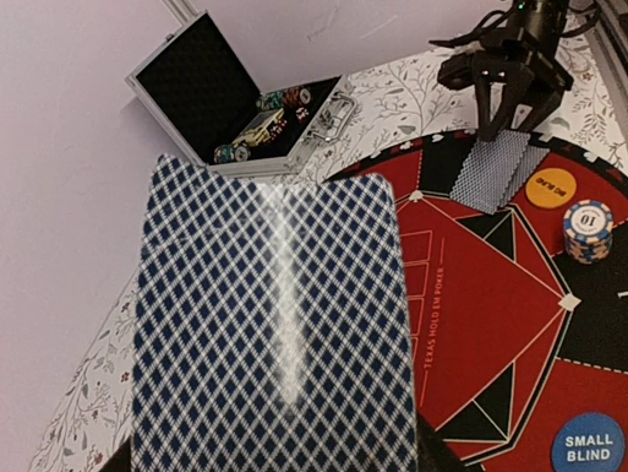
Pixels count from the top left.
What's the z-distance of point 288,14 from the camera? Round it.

about 72 centimeters

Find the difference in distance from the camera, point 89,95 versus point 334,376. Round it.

about 53 centimeters

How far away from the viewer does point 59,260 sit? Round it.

about 56 centimeters

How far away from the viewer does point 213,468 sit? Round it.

about 7 centimeters

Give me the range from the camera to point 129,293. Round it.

about 63 centimeters

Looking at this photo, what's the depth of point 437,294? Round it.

about 34 centimeters

